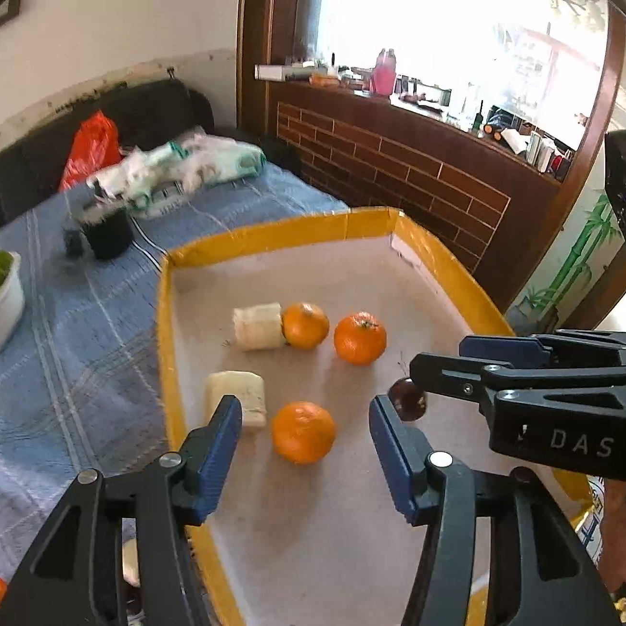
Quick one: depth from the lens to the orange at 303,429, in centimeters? From the viewpoint of this photo, the orange at 303,429 is 15.3 cm away.
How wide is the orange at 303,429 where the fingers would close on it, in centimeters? From the image, the width of the orange at 303,429 is estimated at 3.6 cm.
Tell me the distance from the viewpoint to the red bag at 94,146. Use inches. Relative to the camera, the red bag at 94,146 sits at a depth of 23.3 in.
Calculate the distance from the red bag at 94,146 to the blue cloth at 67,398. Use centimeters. Going straight from the red bag at 94,146 to the blue cloth at 67,398 covers 83.9 cm.
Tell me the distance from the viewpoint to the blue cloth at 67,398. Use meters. The distance from the camera to the blue cloth at 67,398 is 0.178 m.
